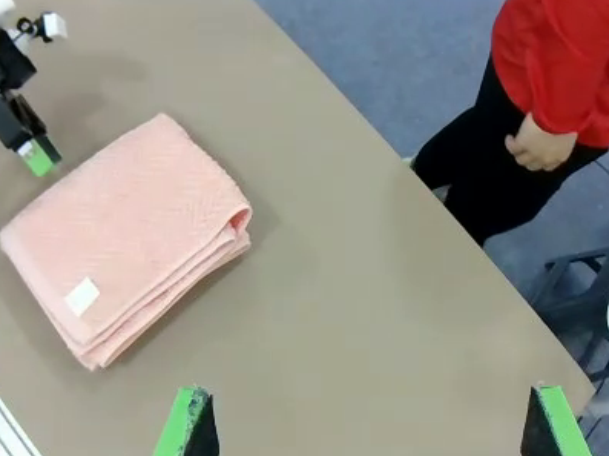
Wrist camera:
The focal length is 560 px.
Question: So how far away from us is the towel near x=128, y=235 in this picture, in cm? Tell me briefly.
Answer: Maybe 61.7 cm.

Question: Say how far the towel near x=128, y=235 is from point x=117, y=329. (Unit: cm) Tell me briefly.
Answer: Straight line: 10.7 cm.

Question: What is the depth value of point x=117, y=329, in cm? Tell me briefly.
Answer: 58.5 cm, roughly.

